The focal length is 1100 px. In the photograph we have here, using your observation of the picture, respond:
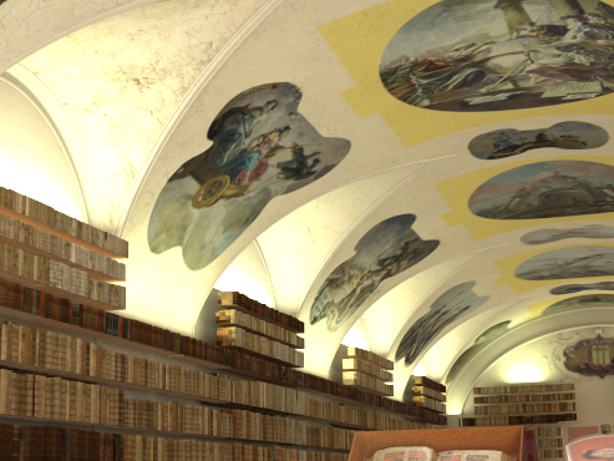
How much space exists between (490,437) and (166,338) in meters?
8.42

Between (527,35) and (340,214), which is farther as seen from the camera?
(340,214)

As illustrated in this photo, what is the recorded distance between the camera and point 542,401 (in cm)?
3761

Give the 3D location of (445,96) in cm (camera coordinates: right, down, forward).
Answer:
(213, -206, 1701)

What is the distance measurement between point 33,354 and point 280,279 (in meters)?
10.4

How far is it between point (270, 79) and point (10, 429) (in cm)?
576

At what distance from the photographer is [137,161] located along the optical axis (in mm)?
14607

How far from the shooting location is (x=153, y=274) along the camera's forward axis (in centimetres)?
1625

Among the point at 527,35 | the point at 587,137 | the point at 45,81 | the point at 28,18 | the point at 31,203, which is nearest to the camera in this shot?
the point at 28,18

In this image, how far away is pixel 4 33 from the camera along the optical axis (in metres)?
11.0

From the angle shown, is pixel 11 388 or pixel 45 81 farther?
pixel 45 81

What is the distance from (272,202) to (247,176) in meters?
1.39

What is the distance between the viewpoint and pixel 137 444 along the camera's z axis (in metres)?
14.4

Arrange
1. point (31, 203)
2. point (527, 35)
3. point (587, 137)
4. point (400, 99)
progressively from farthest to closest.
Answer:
point (587, 137)
point (400, 99)
point (527, 35)
point (31, 203)

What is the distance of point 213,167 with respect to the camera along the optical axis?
15.9 m

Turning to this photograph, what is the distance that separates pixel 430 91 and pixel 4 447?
8.46m

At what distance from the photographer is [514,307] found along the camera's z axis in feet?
116

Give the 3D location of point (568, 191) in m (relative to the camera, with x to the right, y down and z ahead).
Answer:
(5.44, -0.81, 22.94)

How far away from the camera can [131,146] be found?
14535 millimetres

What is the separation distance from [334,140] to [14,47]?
277 inches

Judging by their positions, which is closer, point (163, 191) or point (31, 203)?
point (31, 203)

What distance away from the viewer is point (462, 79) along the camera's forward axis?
16421mm

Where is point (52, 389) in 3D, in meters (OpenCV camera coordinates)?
(-2.89, 1.81, 12.54)
